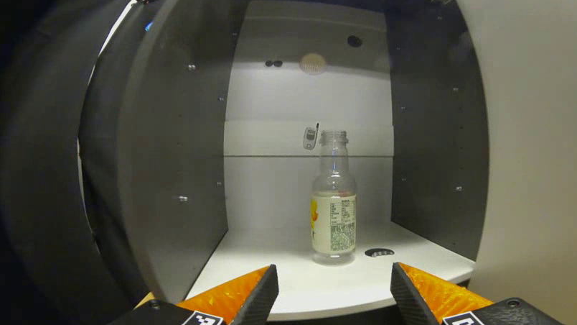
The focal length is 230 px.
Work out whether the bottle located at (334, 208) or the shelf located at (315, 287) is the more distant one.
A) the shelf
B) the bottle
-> B
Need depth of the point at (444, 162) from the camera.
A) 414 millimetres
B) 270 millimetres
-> B
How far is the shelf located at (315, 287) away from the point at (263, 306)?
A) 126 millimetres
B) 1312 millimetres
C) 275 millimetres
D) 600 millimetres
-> A
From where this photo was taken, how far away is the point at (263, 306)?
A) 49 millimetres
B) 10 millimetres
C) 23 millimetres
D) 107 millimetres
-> D
